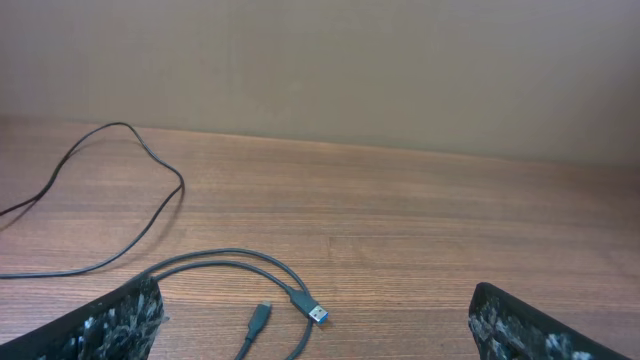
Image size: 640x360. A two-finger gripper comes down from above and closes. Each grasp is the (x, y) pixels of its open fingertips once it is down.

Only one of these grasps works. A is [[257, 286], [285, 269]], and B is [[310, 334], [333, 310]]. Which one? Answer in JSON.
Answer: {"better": "B", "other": "misses"}

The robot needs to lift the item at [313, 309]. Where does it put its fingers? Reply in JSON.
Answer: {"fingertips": [[282, 323], [329, 295]]}

